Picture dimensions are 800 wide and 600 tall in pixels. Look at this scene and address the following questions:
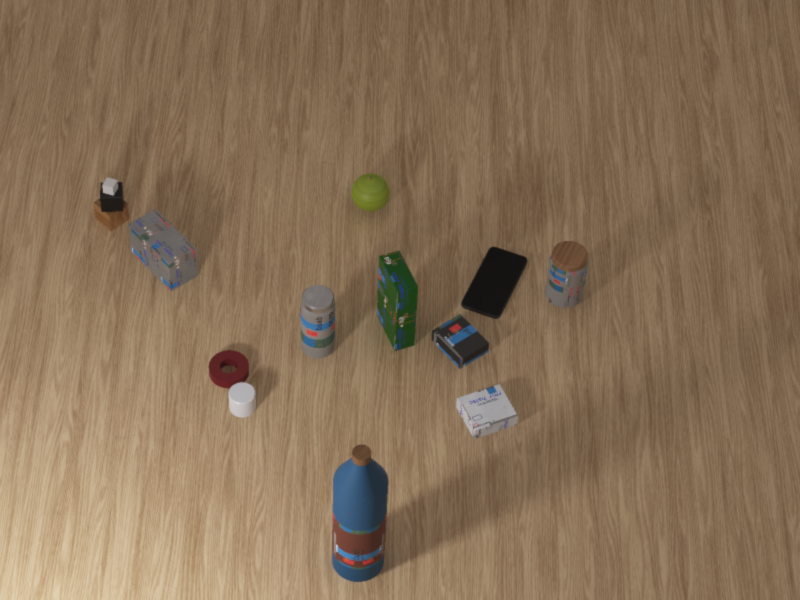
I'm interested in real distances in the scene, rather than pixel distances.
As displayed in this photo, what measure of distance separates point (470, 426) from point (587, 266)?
38.3cm

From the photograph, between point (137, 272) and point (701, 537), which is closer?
point (701, 537)

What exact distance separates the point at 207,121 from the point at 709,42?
106.2 centimetres

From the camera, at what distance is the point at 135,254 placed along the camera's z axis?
12.533 feet

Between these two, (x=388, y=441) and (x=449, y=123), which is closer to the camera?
(x=388, y=441)

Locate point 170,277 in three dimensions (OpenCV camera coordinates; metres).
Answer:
(-0.421, -0.041, 3.742)

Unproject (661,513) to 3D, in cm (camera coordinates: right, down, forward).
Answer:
(44.9, 36.6, 349.8)

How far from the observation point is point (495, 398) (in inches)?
142.04

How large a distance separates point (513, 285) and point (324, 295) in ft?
1.324

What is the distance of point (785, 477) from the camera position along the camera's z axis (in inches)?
139.95

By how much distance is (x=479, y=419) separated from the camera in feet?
11.736

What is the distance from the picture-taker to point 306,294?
11.784 ft

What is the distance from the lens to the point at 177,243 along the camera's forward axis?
3745 mm

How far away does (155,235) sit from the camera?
12.321 feet

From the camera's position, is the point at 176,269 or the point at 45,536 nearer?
the point at 45,536

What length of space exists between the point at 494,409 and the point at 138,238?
2.425 feet

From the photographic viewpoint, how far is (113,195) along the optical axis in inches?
149.76
